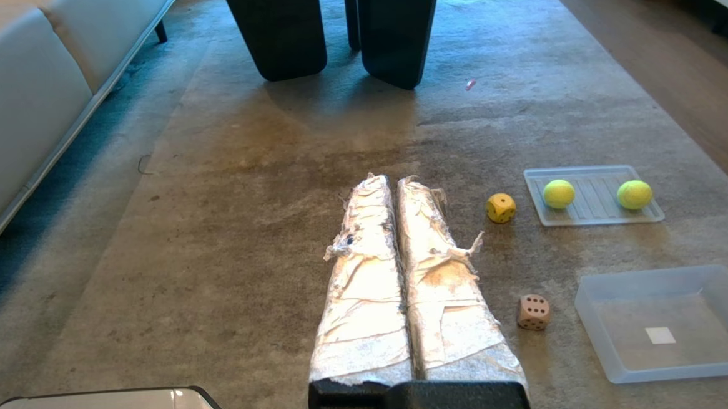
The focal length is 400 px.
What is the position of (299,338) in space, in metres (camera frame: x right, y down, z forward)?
(-0.125, 0.260, 0.766)

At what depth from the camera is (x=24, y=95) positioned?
90.0cm

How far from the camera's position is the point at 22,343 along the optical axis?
0.80 metres

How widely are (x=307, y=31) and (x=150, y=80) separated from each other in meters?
0.65

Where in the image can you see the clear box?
(669, 325)

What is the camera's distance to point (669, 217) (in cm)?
91.0

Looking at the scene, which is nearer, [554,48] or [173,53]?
[554,48]

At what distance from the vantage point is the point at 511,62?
4.647 feet

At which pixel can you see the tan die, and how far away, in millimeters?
(533,312), 729 millimeters

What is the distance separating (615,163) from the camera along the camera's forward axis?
103.7 centimetres

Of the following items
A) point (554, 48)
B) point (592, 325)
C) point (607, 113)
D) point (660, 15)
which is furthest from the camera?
point (660, 15)

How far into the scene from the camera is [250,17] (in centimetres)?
127.0

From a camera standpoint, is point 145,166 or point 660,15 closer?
point 145,166

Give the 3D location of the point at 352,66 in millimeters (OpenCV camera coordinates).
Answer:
(-43, -501, 1473)

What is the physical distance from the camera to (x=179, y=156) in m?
1.18

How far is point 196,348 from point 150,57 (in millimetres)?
1349

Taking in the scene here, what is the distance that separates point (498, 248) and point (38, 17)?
3.983 ft

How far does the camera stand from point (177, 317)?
81.6cm

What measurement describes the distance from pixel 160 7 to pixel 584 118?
1.55 m
